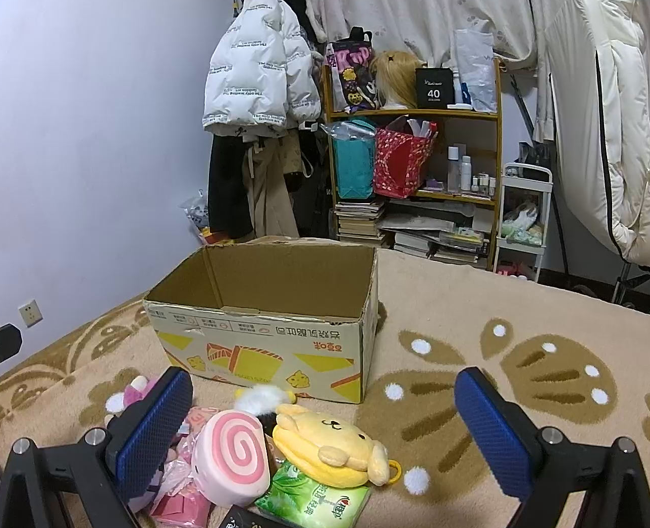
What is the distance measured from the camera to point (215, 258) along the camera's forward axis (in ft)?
1.395

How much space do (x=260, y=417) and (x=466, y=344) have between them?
0.877ft

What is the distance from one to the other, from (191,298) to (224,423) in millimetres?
217

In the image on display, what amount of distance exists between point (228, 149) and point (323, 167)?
447mm

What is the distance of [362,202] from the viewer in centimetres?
126.2

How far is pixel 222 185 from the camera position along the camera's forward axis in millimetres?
1233

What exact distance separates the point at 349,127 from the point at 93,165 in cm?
105.6

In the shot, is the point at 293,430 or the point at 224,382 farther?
the point at 224,382

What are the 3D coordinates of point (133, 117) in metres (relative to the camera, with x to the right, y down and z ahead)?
(-0.816, -0.639, 1.046)

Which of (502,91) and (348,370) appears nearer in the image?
(348,370)

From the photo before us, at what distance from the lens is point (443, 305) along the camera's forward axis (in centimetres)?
45.1

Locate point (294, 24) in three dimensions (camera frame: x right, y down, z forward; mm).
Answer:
(-121, -985, 995)

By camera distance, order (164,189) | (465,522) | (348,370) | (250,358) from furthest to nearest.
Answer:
1. (164,189)
2. (250,358)
3. (348,370)
4. (465,522)

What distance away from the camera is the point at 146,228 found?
1.219 metres

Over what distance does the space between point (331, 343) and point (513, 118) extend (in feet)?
4.316

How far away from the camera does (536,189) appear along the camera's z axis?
0.874 meters

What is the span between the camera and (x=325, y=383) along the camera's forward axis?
0.291 m

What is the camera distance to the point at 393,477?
0.217 metres

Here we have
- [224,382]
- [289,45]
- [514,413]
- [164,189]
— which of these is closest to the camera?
[514,413]

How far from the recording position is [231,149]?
118.8 cm

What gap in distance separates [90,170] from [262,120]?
2.406 ft

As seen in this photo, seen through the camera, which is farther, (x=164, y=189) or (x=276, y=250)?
(x=164, y=189)

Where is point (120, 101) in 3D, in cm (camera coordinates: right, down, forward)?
(-85.6, -69.7, 97.2)
